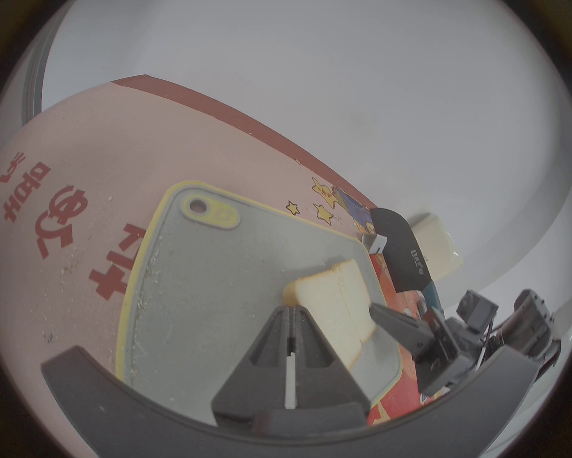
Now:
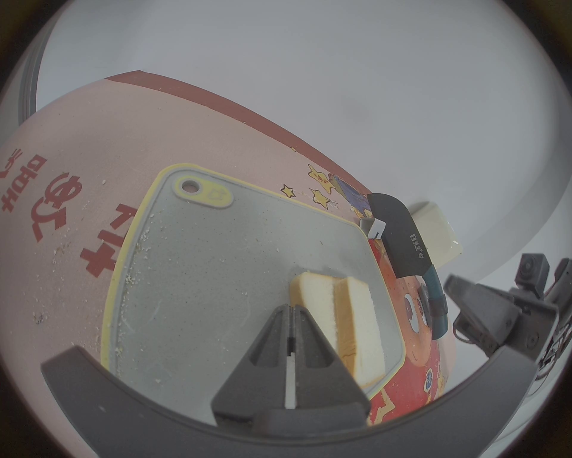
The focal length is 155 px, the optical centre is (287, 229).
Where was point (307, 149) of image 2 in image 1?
[311, 161]
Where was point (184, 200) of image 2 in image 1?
[192, 221]
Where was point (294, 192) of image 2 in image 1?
[298, 209]
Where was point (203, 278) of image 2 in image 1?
[213, 302]
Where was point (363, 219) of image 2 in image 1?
[365, 235]
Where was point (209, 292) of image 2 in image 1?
[218, 316]
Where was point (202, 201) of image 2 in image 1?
[210, 221]
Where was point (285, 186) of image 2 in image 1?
[290, 203]
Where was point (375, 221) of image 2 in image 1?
[377, 236]
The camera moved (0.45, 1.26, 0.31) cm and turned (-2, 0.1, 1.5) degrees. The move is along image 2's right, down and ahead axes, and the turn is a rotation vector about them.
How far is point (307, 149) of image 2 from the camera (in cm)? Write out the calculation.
Same point in image 1: (311, 161)
Lens distortion: too large to triangulate
Estimated depth ≈ 32.8 cm
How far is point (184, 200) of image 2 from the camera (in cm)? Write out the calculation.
Same point in image 1: (192, 221)
Lens distortion: too large to triangulate
Estimated depth ≈ 9.3 cm
